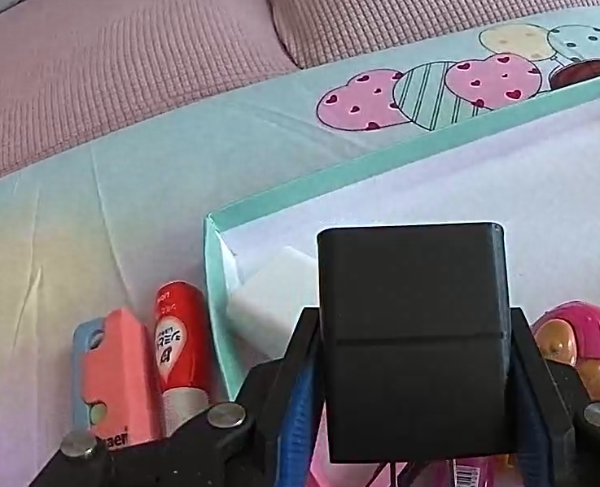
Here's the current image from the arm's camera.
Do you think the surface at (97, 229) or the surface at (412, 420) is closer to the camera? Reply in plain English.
The surface at (412, 420), it seems.
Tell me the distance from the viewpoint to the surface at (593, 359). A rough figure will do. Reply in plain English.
It's about 5 inches away.
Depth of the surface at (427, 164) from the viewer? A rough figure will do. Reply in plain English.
Roughly 9 inches from the viewpoint.
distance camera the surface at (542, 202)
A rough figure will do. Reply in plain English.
Looks like 9 inches.
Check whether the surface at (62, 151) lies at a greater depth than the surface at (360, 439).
yes
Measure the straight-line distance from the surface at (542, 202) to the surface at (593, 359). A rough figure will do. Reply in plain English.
They're about 4 inches apart.
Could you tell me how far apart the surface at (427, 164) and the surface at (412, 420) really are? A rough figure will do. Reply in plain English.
approx 6 inches
